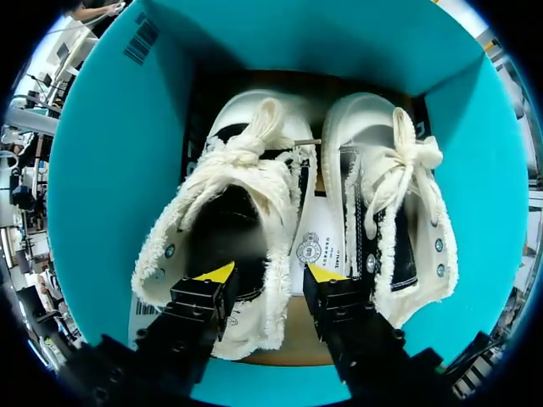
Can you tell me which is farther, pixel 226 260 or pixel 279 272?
pixel 226 260

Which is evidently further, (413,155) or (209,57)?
(209,57)

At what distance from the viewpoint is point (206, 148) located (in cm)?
11.4

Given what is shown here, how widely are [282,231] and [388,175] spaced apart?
0.225 ft

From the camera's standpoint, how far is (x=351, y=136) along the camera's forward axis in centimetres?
11.6

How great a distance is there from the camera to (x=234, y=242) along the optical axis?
0.111 metres

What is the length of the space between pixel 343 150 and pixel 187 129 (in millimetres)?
135

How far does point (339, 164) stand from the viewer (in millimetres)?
126

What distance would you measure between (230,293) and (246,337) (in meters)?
0.106

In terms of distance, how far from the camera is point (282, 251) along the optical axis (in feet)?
0.280

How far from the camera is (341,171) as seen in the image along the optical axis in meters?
0.125

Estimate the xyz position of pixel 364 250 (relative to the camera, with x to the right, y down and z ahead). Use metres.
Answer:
(0.054, 0.029, 0.093)

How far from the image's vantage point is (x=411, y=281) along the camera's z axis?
0.083 metres

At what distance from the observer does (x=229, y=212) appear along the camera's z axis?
112mm

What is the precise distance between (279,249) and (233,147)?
0.061m

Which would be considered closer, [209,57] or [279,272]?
[279,272]

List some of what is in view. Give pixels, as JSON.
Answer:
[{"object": "teal cardboard shoebox", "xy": [103, 170]}]

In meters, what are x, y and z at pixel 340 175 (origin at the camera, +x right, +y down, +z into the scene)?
(0.051, -0.020, 0.127)
